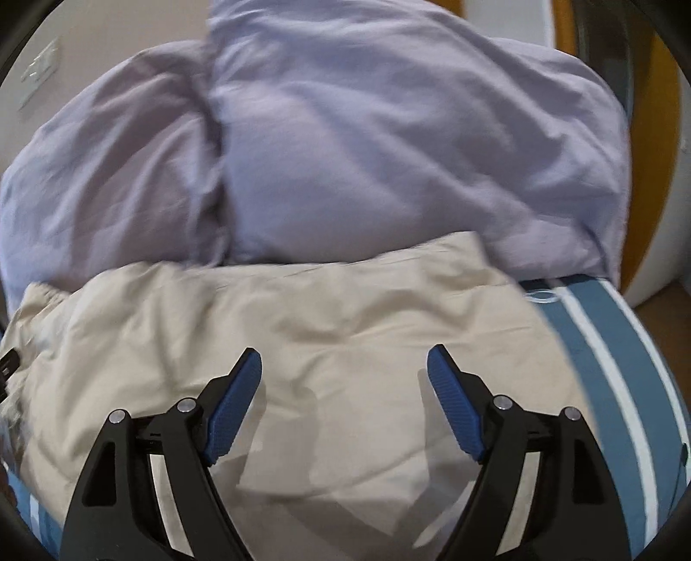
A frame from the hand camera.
how far is it the point at column 465, row 313 to the point at column 458, row 333
Use cm. Tell me briefly.
1.5 centimeters or so.
Is the point at column 147, row 131 more in the foreground than the point at column 465, row 313?
Nope.
Not the pixel distance, the real one: how far is the point at column 197, row 76 from the point at column 147, row 131? Use cm. Tell me briefly.
Roughly 8.2 centimeters.
i need the depth for the point at column 462, row 146
Use cm. Tell me briefly.
Estimated at 18.2 centimeters.
the depth at the point at column 442, row 244? Use cm. Tell me briefly.
20.1 centimeters.
Distance between the point at column 442, row 244 and the point at column 462, row 146 please
Use cm. Tell me briefly.
My estimate is 8.5 centimeters.
i need the depth for the point at column 458, row 333
Use cm. Tell me briefly.
I'd say 15.4 centimeters.
